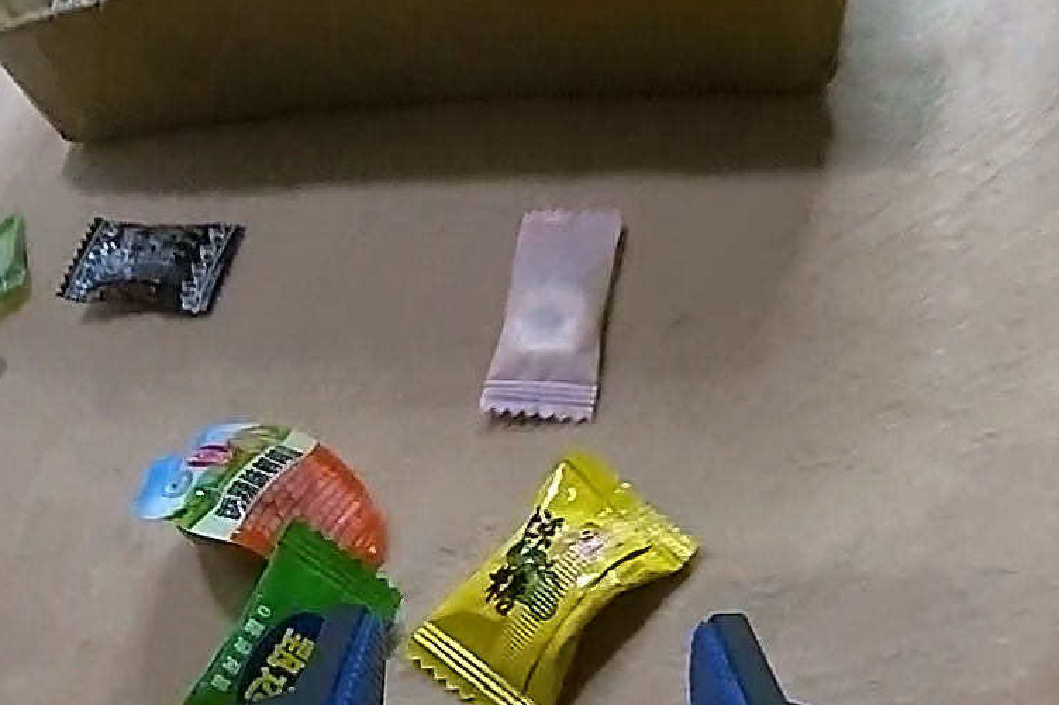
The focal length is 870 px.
To get the yellow candy packet at 552,593 to the green candy packet at 3,261, which way does it have to go in the frame: down or up? up
For the orange-and-blue packet at 271,486, the stationary target, which direction must the pink packet at 556,334 be moved horizontally in the image? left
Someone wants to drag the pink packet at 556,334 to the green candy packet at 3,261. Do they drag it right or left in the picture? left
Image question: is the orange-and-blue packet at 271,486 up or down from the cardboard box at 466,2? down
